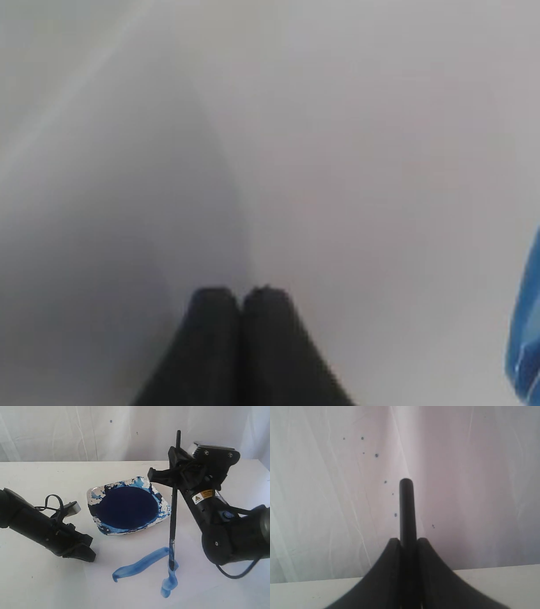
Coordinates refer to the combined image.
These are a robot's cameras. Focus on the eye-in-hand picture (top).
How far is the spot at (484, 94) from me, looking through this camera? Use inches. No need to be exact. 6 in from the camera.
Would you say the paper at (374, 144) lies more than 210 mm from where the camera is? No
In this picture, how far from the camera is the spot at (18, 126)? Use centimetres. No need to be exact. Depth: 10 cm.
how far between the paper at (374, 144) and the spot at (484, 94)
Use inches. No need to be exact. About 1 in.
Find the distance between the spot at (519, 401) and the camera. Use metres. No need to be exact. Depth: 0.17 m.
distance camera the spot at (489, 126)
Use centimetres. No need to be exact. It's about 15 cm away.
